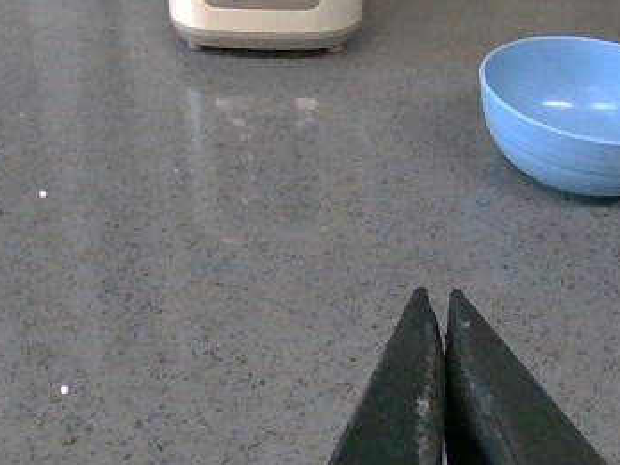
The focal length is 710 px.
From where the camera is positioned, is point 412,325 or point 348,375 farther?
point 348,375

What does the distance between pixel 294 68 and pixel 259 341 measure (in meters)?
0.278

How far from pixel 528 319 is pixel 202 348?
14.5cm

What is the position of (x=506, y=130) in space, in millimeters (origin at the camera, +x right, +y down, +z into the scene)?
(106, -54, 372)

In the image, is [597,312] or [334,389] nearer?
[334,389]

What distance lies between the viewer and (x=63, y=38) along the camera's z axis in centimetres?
57.9

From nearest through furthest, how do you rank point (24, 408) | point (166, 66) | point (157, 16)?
point (24, 408), point (166, 66), point (157, 16)

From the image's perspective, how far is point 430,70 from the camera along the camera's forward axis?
1.743ft

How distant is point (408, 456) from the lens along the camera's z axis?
0.227ft

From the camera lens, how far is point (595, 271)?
0.349 meters

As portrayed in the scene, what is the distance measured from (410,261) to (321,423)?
10.5 cm

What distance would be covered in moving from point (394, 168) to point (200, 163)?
0.115 metres

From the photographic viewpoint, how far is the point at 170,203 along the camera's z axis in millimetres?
394

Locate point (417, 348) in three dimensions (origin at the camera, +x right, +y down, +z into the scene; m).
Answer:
(0.013, 0.014, 0.085)

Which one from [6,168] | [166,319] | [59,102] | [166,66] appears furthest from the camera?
[166,66]

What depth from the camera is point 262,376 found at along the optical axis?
0.980 feet

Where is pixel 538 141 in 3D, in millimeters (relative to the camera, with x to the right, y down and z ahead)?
(118, -47, 356)

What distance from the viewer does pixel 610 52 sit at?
43.2cm

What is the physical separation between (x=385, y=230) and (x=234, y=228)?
0.259 feet

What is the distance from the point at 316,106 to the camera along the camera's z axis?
0.483 m

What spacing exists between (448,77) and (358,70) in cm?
6.7

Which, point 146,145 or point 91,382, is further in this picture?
point 146,145

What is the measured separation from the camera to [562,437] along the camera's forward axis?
71 millimetres
